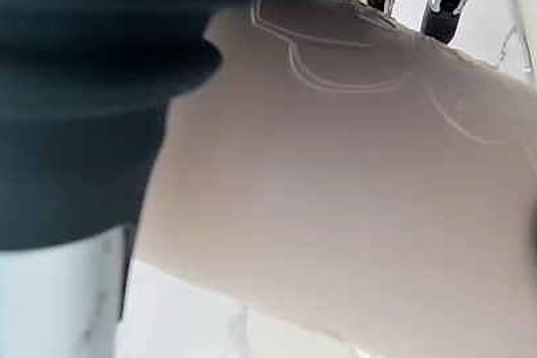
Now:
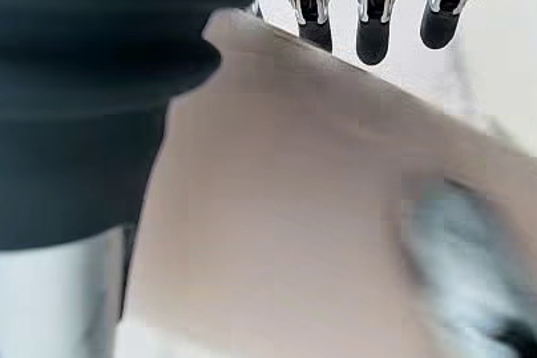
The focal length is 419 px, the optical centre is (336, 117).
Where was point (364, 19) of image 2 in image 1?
on the gripper
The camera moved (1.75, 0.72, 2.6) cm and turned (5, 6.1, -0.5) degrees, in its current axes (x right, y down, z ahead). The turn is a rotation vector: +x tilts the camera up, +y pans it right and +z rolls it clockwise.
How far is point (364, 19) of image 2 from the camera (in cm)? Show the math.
Match in image 1: it moves with the camera, so can't triangulate
Depth: about 15.9 cm
